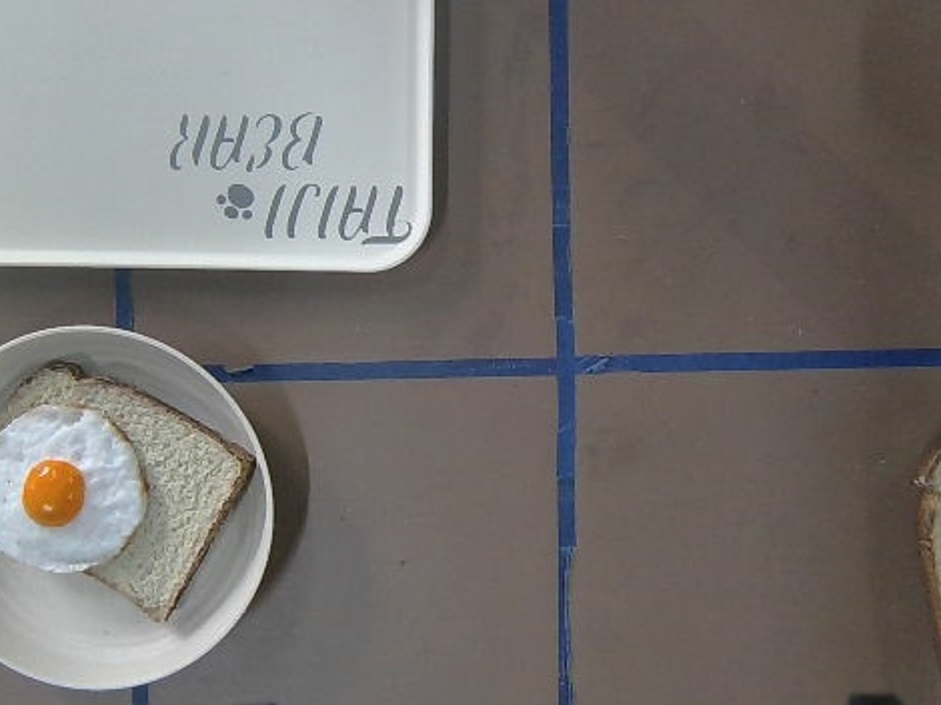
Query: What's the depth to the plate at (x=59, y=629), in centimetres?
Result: About 52.6 centimetres from the camera.
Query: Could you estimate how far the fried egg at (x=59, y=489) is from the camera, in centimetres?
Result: The fried egg at (x=59, y=489) sits about 49.3 centimetres away.
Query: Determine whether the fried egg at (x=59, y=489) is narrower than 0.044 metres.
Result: No
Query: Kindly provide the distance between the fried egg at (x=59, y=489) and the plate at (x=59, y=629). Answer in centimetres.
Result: About 9.1 centimetres apart.
